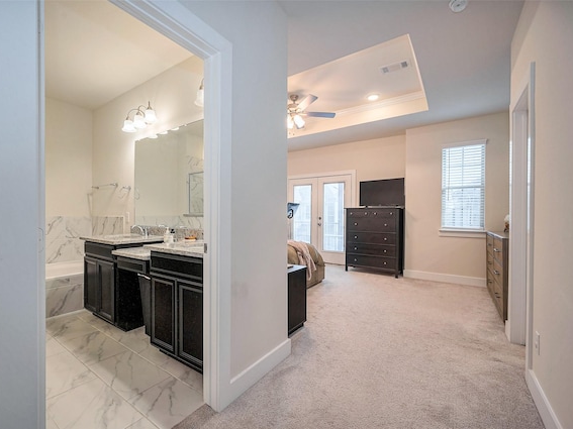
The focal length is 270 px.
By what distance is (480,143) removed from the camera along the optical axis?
4299 mm

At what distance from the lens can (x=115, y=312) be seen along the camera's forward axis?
8.43 feet

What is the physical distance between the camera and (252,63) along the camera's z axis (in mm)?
1788

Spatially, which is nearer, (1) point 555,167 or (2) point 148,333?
(1) point 555,167

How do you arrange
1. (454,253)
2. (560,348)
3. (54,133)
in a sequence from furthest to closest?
(454,253) > (54,133) > (560,348)

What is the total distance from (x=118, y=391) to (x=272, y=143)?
197cm

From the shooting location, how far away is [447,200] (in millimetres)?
4590

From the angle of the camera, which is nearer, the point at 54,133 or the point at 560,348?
the point at 560,348

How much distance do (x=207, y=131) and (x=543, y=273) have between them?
2.13m

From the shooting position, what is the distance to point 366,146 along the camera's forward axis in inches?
220

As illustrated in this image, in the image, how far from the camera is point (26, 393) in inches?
30.9

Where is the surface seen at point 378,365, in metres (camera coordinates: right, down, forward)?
(0.69, 1.14, 2.06)

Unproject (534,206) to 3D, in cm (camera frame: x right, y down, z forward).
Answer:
(160, -5, 181)

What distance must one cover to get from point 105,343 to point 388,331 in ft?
8.60

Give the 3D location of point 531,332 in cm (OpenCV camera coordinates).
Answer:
(162, 78, 185)

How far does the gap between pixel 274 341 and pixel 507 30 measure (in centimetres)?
327

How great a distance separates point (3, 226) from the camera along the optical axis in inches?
29.5

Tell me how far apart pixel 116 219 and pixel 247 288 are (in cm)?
294

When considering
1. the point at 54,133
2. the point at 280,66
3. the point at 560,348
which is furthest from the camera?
the point at 54,133

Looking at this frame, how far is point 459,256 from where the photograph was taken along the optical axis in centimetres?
445

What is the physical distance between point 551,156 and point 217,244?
1.89m

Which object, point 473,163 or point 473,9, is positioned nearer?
point 473,9

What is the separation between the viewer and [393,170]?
5.33 meters
